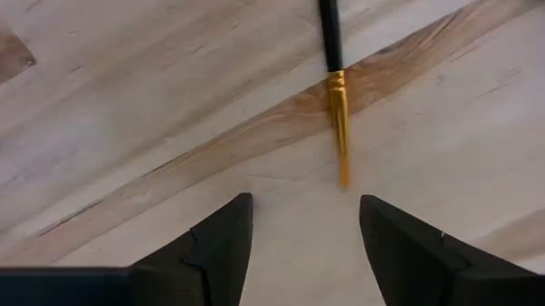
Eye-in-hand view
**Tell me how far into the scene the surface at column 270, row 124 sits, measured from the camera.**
Approx. 9.7 cm.

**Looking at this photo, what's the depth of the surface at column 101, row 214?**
Approx. 10.5 cm.

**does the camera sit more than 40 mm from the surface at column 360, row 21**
Yes.

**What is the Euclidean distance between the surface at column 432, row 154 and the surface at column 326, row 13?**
Approx. 6.4 cm.

